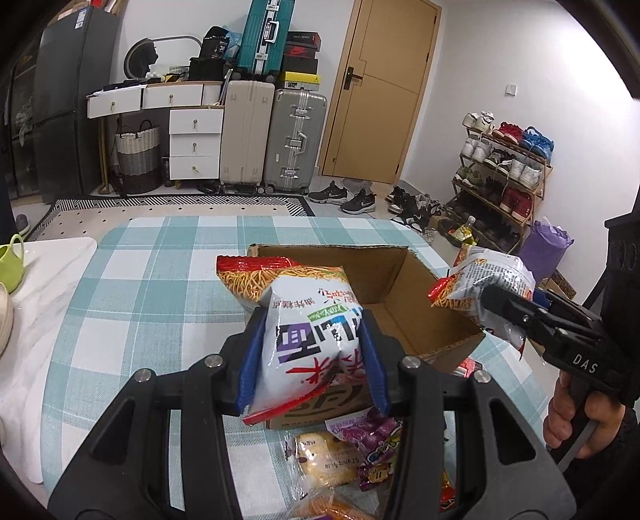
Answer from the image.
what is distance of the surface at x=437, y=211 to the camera approx. 1.797 metres
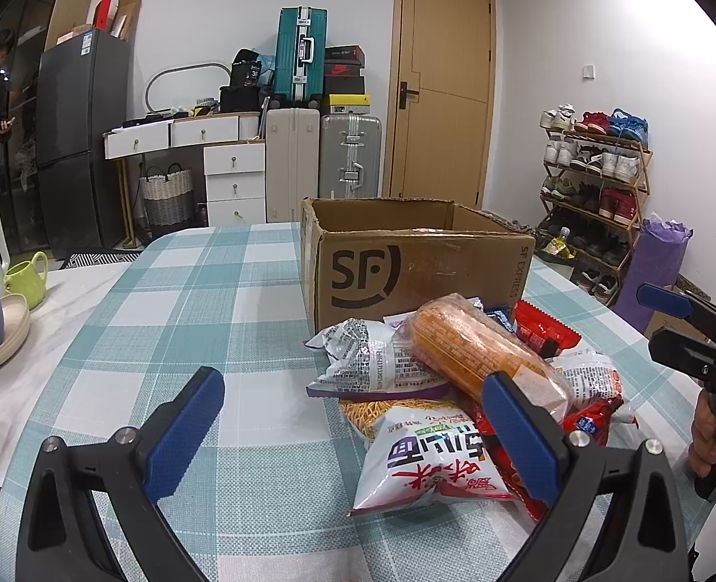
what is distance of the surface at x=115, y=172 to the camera approx. 1.383 metres
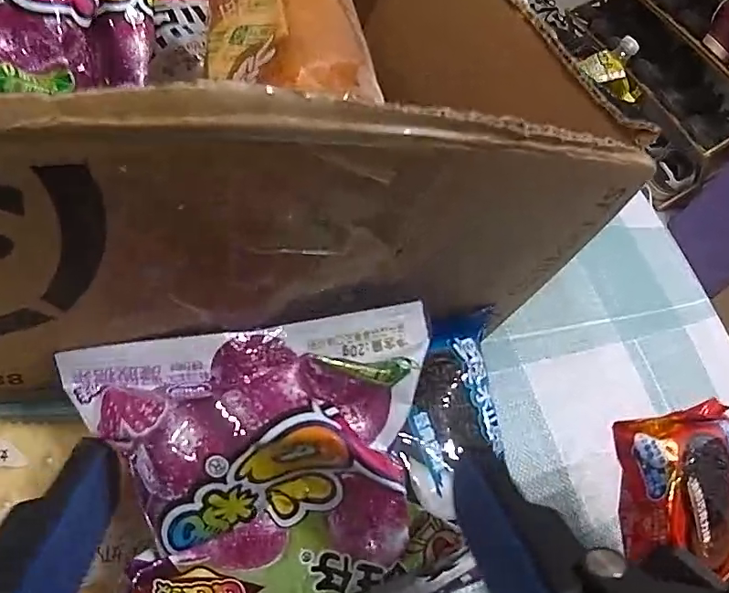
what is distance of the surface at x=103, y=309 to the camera approx. 0.106 metres
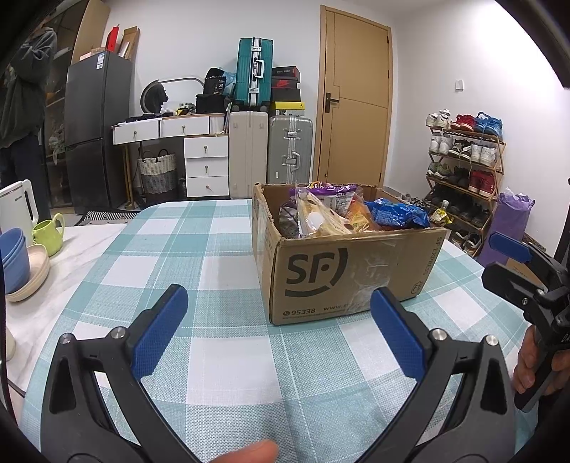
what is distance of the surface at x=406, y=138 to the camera approx. 2.022 metres
